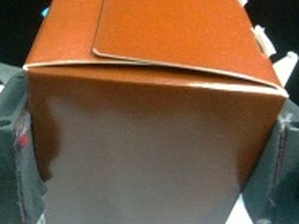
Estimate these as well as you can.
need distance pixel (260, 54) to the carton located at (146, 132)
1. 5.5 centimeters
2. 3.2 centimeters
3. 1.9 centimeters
2. 3.2 centimeters
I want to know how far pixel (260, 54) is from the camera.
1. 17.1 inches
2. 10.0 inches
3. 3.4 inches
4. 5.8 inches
3. 3.4 inches
